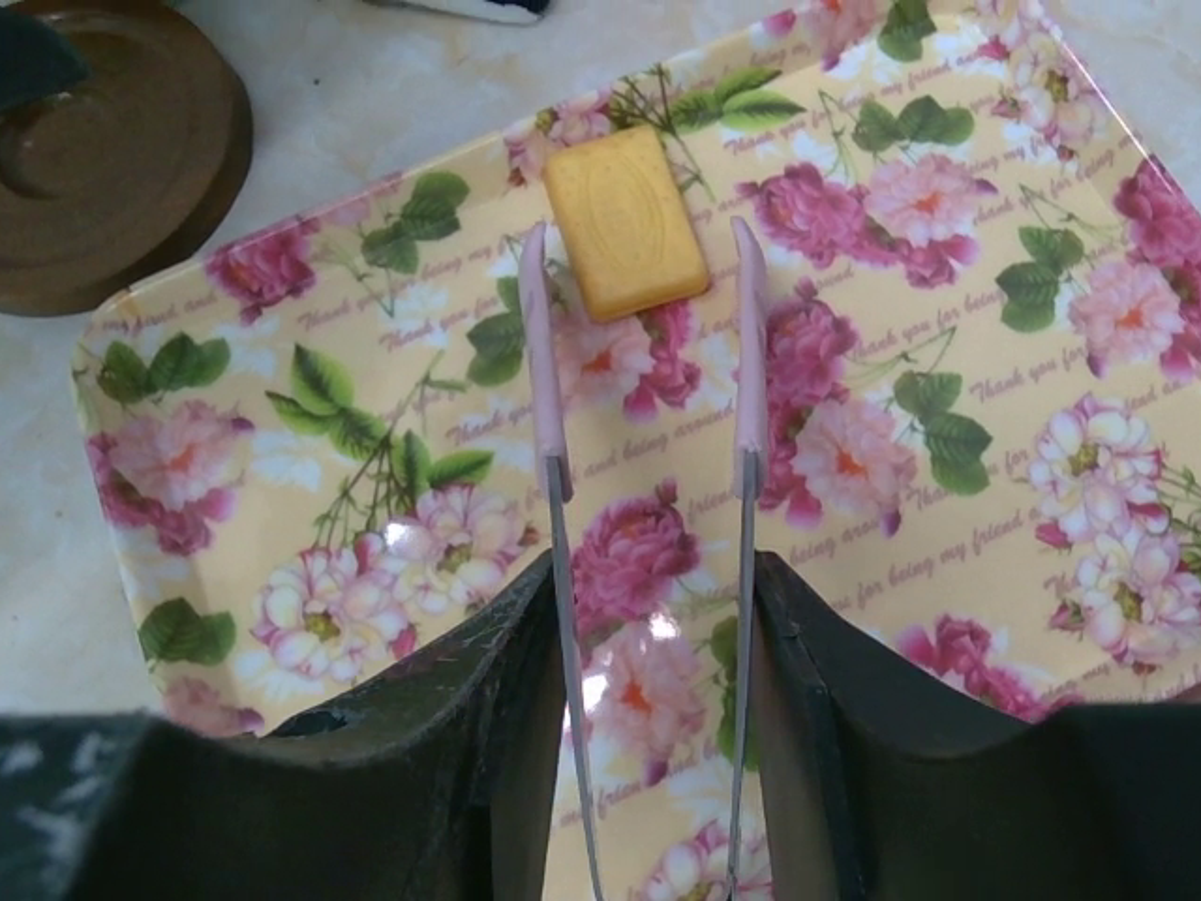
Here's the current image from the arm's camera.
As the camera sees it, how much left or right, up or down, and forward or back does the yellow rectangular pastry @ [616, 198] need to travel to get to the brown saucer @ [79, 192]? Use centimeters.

Left: 16.2 cm, then up: 0.6 cm, then forward: 1.0 cm

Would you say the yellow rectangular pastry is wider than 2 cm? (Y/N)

Y

